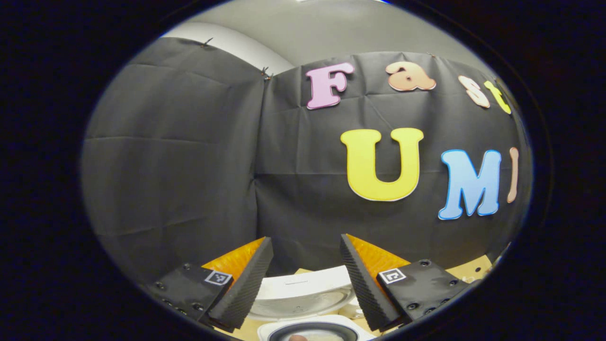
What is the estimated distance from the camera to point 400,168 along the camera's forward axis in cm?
52.0

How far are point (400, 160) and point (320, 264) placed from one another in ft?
2.243

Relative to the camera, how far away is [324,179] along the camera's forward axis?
656 mm

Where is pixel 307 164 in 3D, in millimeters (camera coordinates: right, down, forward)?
(17, -37, 704)

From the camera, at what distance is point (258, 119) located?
846mm

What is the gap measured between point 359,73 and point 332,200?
76.6 centimetres

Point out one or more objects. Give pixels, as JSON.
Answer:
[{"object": "white rice cooker", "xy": [313, 329]}]

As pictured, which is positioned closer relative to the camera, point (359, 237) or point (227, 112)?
point (359, 237)

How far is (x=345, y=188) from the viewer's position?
0.609m

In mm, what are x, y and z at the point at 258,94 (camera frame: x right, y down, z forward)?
(-307, -581, 863)

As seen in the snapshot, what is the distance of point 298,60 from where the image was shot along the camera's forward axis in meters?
1.867

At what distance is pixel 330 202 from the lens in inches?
24.97

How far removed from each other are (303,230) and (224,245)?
42.1 centimetres

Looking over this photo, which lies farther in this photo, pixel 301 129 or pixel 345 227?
pixel 301 129

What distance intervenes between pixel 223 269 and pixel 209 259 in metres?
0.738

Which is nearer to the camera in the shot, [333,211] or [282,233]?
[333,211]

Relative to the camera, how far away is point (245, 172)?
77.3 centimetres

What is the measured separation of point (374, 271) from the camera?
71 millimetres
